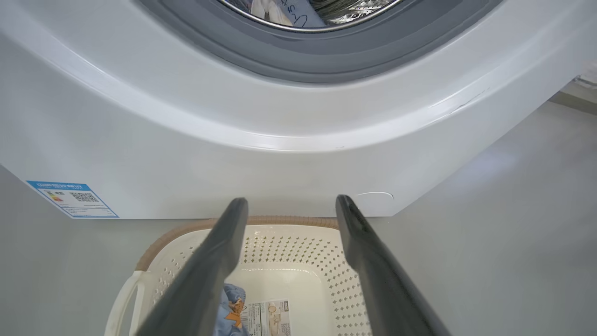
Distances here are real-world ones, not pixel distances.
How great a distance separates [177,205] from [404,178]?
358 millimetres

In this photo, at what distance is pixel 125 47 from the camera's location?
16.0 cm

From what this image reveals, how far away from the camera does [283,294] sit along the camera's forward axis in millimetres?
347

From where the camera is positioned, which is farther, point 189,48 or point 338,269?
point 338,269

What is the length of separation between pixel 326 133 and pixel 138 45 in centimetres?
19.1

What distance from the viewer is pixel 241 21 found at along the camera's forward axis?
0.209m

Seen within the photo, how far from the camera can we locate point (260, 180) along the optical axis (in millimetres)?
313

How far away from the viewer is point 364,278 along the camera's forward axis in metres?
0.072

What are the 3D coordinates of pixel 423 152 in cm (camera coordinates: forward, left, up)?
(31.1, -17.4, 1.1)

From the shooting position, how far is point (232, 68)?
18.9cm

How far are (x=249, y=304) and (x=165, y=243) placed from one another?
0.526ft

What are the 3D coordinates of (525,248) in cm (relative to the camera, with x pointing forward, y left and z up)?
(49.9, -53.1, -20.4)

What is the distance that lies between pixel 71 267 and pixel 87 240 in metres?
0.042

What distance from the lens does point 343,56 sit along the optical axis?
19.7 centimetres

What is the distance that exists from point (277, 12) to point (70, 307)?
1.500 feet

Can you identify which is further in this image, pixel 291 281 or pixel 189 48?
pixel 291 281

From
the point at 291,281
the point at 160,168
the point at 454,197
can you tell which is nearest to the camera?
the point at 160,168

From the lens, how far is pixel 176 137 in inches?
8.79

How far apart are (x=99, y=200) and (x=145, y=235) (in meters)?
0.091

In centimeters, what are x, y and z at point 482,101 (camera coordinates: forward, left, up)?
(24.1, -20.3, 6.5)

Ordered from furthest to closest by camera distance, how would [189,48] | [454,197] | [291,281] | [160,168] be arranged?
[454,197] → [291,281] → [160,168] → [189,48]

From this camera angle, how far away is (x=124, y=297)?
8.16 inches
